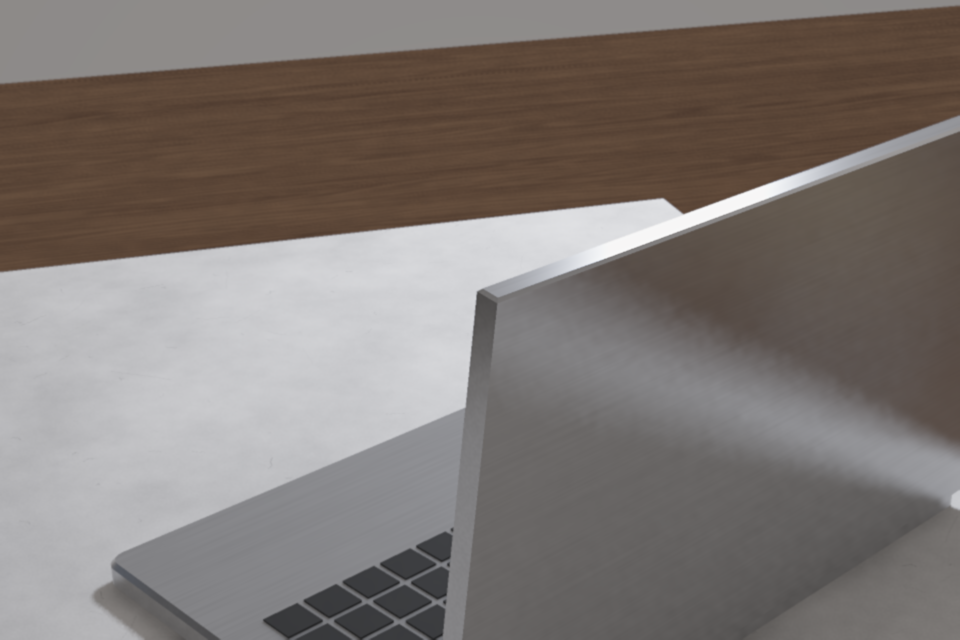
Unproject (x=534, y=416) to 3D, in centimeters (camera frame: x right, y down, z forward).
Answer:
(1.5, 2.7, 43.9)

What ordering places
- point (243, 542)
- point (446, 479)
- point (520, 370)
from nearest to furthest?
1. point (520, 370)
2. point (243, 542)
3. point (446, 479)

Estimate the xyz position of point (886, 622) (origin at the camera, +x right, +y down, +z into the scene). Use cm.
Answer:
(15.7, 11.7, 60.7)

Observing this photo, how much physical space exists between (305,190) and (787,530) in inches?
128.32

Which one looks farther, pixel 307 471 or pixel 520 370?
pixel 307 471

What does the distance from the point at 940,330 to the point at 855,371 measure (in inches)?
2.21

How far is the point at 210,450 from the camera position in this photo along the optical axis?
746 mm

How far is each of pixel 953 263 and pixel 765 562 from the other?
0.431 ft

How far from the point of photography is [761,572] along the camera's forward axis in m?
0.582

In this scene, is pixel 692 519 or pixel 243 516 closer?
pixel 692 519

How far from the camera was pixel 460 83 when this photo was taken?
4.682 meters

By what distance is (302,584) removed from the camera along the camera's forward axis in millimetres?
616

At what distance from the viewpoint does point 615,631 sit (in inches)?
20.61

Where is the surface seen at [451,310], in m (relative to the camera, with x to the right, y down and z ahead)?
(-0.016, -0.005, 0.899)

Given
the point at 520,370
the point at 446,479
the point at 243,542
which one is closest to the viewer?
the point at 520,370

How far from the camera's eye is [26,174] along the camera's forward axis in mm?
3920

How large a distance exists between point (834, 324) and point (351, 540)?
0.731ft

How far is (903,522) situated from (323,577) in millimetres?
242

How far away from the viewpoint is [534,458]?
44.7cm

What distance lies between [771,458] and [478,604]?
140mm

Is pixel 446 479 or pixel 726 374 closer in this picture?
pixel 726 374

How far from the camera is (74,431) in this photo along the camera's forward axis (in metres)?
0.766

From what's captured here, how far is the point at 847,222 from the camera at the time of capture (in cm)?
51.5
